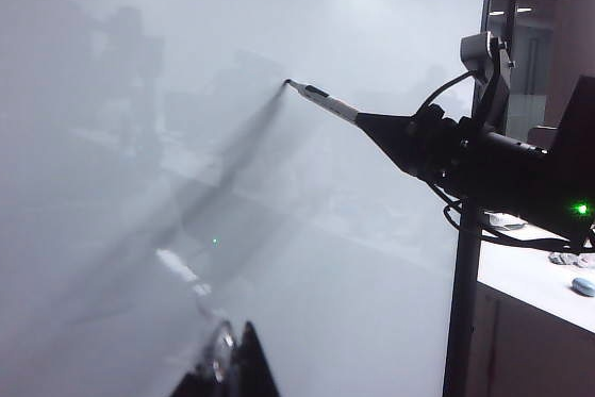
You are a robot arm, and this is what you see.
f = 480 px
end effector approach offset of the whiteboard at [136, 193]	29.8 cm
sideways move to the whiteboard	12.5 cm left
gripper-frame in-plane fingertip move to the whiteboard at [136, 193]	12.5 cm left and 17.0 cm down
